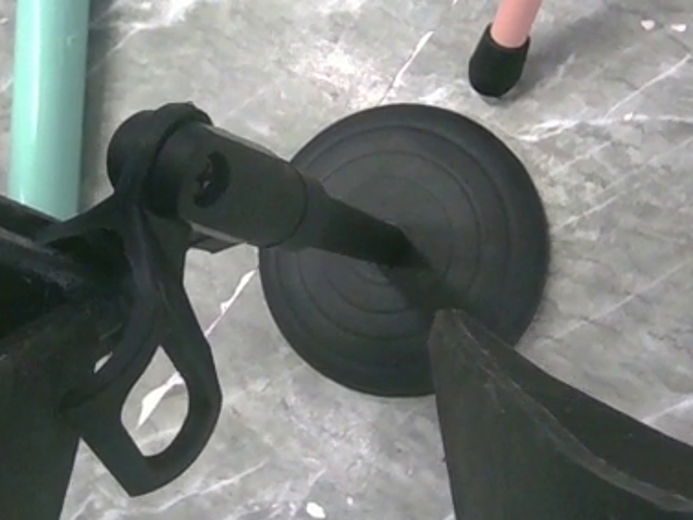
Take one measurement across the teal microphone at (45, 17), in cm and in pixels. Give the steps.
Real span ~ 3.4 cm
Endpoints: (14, 17), (88, 17)
Span in pixels = 88 - 14 = 74 px
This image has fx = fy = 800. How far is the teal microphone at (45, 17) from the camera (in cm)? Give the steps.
Distance from the camera = focal length * real span / span in pixels = 800 * 3.4 / 74 = 36.8 cm
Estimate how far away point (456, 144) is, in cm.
30.7
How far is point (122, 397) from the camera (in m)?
0.136
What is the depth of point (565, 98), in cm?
30.4
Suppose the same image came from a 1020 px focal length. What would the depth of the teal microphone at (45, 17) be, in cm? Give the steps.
Distance from the camera = focal length * real span / span in pixels = 1020 * 3.4 / 74 = 46.9 cm
